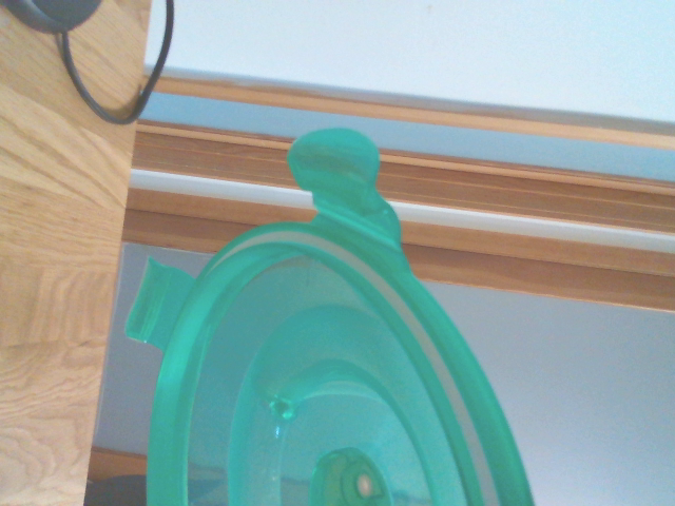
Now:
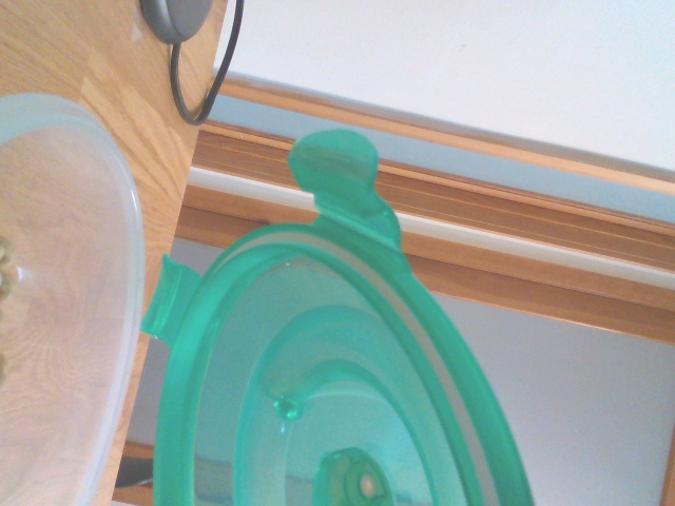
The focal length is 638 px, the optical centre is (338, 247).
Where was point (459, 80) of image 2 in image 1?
[443, 50]
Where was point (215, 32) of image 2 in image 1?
[139, 22]
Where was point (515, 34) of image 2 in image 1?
out of view
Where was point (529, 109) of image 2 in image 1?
[529, 73]
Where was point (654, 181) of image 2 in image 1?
out of view
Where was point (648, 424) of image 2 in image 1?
out of view
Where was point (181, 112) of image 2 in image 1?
[96, 110]
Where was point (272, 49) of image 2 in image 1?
[239, 40]
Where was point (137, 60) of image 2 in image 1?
[2, 53]
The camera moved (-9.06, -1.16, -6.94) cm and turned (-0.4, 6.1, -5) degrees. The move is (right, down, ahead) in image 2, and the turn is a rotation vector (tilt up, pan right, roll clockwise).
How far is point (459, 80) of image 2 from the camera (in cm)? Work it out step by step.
Match in image 1: (443, 50)
Lens distortion: small
Without the rotation = (443, 50) rotated by (0.4, -6.1, 5) degrees = (391, 55)
Shift in x = 391 - 459 = -68 px
Pixels from centre = 391 - 338 = 53 px
Depth = (focal length * move right - pixels from centre * move ahead) / shift = (638 * (-9.06) - 53 * (-6.94)) / (-68) = (-5780.28 - (-367.82)) / (-68) = -5412.46 / (-68) = 79.6 cm
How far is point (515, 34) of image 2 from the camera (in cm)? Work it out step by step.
Match in image 1: out of view, so can't triangulate
Depth by eye ~ 70.8 cm
